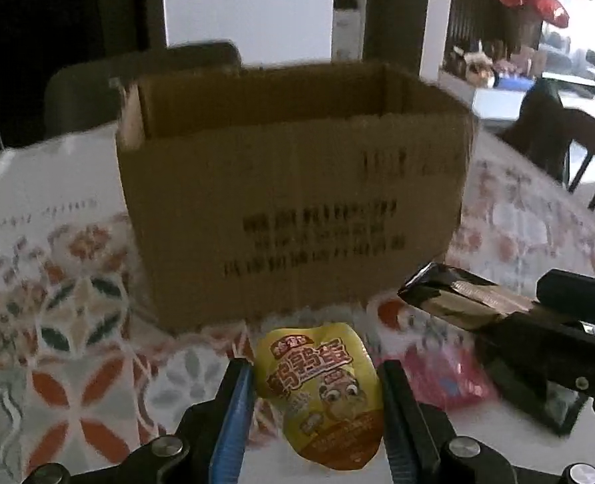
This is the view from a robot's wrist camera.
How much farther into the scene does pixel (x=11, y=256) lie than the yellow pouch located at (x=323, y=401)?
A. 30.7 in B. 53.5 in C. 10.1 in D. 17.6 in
C
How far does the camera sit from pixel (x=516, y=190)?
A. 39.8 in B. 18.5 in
B
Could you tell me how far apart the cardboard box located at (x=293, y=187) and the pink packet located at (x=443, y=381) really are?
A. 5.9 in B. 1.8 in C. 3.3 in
A
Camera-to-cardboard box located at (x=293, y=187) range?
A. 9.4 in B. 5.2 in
A
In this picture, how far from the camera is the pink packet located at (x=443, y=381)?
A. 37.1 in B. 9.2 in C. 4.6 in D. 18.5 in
B
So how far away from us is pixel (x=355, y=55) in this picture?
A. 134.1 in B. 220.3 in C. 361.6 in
A
